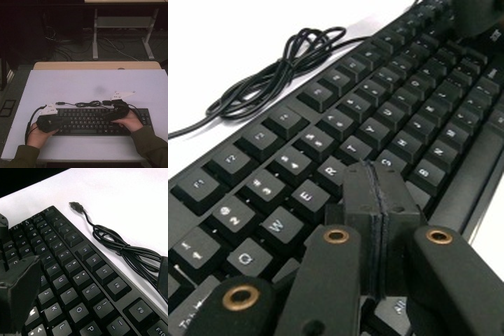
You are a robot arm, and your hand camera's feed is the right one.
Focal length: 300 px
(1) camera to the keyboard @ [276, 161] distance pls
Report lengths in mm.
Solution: That's 149 mm.
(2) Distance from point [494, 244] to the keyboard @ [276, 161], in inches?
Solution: It's about 4.8 in.
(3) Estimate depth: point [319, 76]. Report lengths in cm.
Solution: Roughly 19.7 cm from the viewpoint.
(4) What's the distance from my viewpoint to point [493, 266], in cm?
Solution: 15.3 cm from the camera.
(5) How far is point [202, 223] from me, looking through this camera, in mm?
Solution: Approximately 129 mm.
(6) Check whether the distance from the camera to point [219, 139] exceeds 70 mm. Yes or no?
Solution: yes
